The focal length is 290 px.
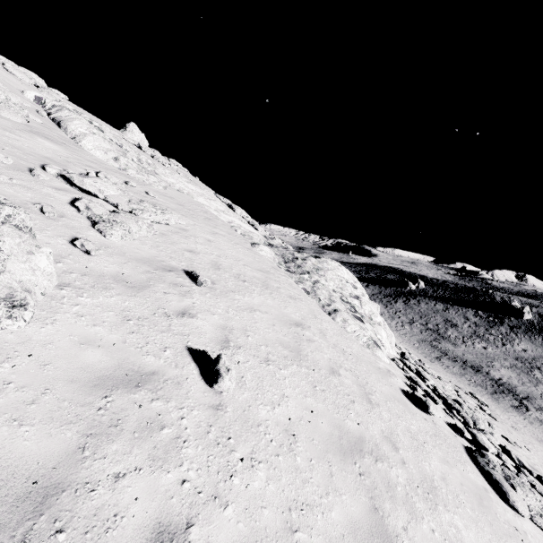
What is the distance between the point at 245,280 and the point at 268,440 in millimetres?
6476

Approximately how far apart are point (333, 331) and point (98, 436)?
9.13 metres

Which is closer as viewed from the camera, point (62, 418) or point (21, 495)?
point (21, 495)

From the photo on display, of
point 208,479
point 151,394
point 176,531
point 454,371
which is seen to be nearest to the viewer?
point 176,531

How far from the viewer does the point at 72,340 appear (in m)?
4.17

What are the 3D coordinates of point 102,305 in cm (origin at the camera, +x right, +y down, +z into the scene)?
(-309, 63, 517)

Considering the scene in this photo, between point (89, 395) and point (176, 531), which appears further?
point (89, 395)

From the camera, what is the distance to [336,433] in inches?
217

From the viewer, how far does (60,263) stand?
18.3 feet

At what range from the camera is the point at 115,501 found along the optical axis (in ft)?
9.02

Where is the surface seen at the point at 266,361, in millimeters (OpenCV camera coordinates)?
(-118, 2036, 6425)

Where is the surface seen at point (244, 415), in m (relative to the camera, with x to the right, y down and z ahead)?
(-0.45, 2.37, 4.66)

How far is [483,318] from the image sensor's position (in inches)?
2417

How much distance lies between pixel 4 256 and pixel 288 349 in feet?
19.6

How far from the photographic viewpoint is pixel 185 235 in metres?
11.3

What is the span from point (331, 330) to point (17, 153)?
12.5 metres

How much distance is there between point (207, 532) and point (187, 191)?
63.7ft

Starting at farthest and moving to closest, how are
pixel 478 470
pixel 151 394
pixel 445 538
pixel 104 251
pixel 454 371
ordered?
pixel 454 371, pixel 478 470, pixel 104 251, pixel 445 538, pixel 151 394

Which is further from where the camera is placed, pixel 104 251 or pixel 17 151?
pixel 17 151

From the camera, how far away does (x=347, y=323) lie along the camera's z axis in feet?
41.7

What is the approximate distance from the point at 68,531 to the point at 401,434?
23.0 feet

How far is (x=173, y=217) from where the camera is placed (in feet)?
37.2

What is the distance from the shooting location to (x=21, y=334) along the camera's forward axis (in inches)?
150
